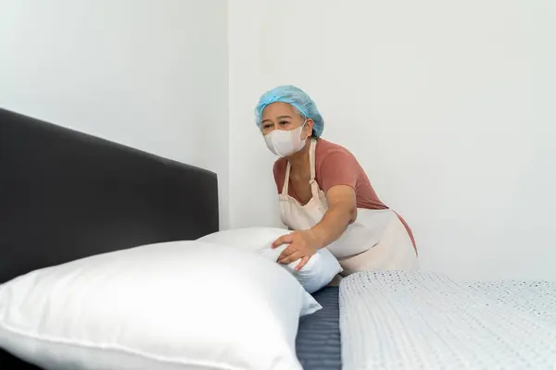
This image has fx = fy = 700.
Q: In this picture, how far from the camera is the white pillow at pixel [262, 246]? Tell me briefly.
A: I'd estimate 221cm.
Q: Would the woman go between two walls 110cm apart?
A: Yes.
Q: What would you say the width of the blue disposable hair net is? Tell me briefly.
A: I'd put it at 25cm.
